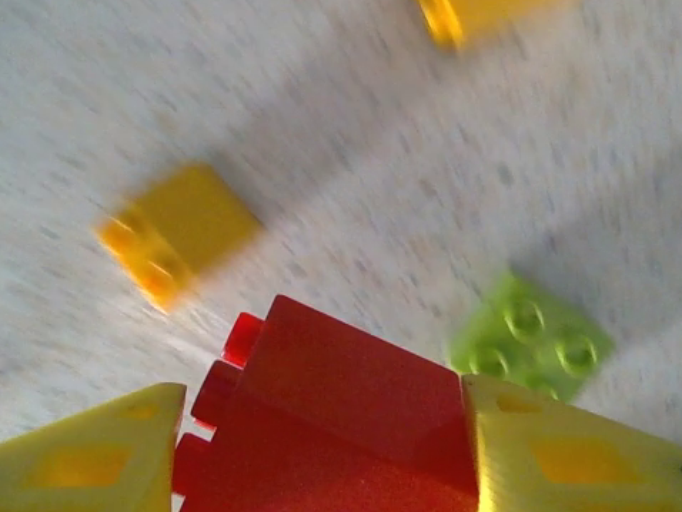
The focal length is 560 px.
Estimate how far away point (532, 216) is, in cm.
16.6
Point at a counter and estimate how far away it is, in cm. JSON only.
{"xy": [29, 27], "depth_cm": 19.3}
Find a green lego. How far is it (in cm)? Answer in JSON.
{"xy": [528, 341], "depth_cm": 14.9}
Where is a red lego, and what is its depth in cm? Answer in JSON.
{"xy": [336, 405], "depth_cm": 8.7}
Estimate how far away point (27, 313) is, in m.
0.202
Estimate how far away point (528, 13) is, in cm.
16.1
